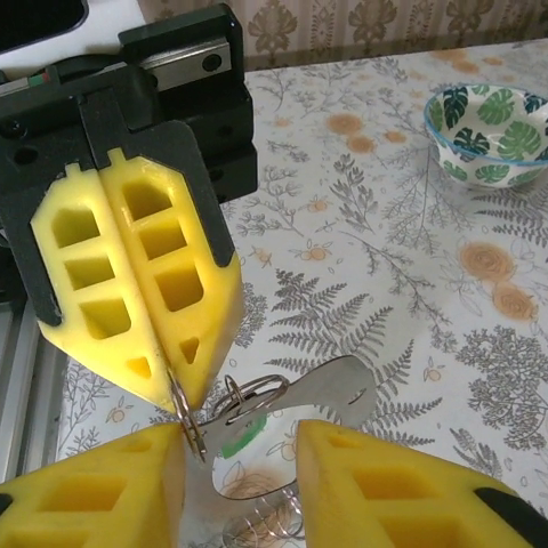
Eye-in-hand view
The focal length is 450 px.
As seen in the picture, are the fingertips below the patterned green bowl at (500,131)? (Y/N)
Y
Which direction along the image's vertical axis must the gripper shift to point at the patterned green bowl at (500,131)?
up
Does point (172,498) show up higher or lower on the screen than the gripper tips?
lower
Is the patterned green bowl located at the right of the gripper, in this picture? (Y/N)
Y
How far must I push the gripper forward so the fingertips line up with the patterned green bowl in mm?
365
